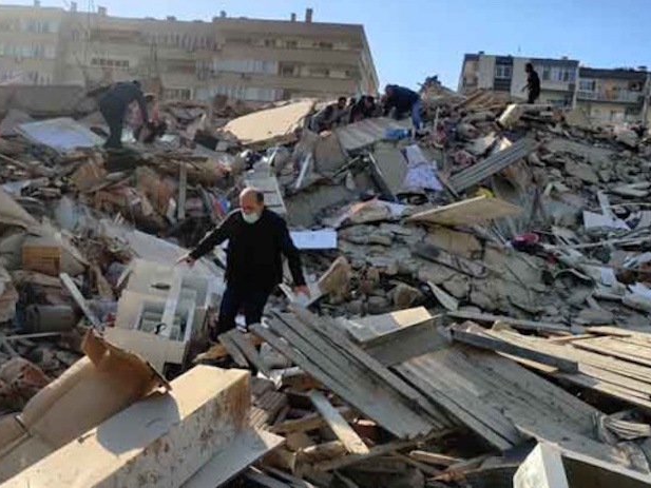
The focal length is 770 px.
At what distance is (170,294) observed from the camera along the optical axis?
6.09m

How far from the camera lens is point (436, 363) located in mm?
5074

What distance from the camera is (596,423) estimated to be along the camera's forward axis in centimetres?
467

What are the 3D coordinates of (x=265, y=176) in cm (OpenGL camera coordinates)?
(-82, 92, -1053)

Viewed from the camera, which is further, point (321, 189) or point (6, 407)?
point (321, 189)

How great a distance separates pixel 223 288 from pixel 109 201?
2.23 metres

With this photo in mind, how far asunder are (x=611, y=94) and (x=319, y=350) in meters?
59.1

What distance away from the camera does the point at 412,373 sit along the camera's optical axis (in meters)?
4.80

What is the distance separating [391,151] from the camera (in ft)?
39.5

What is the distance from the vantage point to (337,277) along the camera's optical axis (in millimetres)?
8078

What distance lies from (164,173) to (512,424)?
6.38 m

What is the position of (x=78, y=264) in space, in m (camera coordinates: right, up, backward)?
(-2.15, -0.17, -6.74)

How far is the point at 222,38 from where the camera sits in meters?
53.5

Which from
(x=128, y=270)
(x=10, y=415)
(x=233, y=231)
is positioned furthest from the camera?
(x=128, y=270)

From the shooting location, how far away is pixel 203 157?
1019 cm

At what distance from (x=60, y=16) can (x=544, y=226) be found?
5186 cm

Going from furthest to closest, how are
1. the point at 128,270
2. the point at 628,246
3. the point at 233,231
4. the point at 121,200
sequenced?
the point at 628,246 > the point at 121,200 > the point at 128,270 > the point at 233,231

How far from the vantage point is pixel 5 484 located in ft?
9.42

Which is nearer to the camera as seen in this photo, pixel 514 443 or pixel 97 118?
pixel 514 443

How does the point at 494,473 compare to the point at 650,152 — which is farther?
the point at 650,152

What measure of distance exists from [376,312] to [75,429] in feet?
15.7

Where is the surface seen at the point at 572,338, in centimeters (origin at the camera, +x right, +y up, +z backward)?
(210, -81, -646)

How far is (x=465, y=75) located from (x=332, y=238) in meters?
48.1
